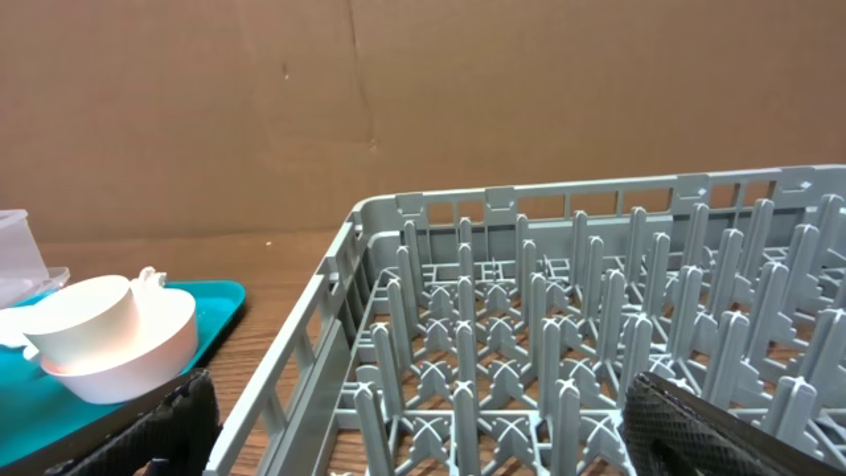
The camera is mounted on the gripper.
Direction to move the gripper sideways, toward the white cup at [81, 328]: left.
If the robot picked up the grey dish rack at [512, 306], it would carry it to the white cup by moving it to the left in the frame.
